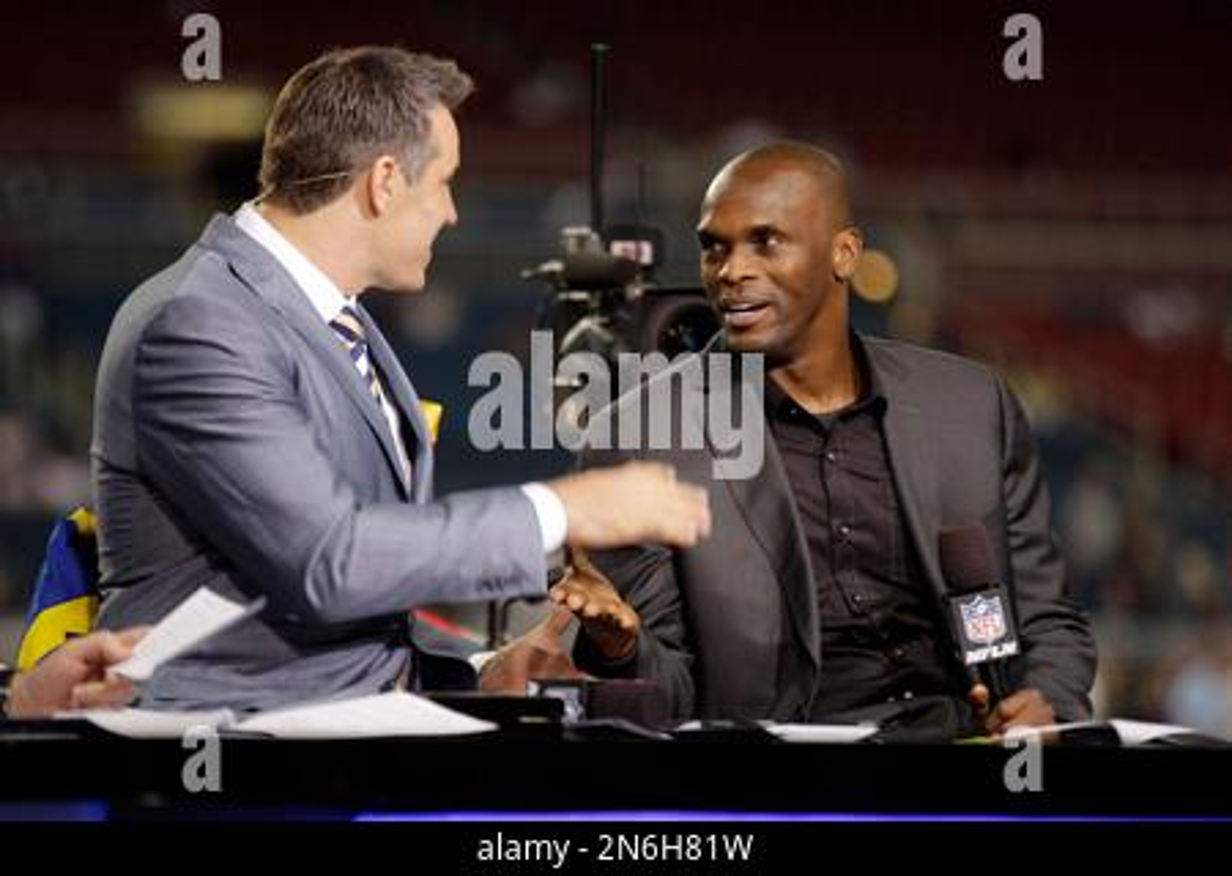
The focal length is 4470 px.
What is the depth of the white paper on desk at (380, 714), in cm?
407.0
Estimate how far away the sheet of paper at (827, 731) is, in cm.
432.4
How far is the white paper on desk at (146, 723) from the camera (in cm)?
404.7
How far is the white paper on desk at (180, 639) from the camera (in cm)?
411.1
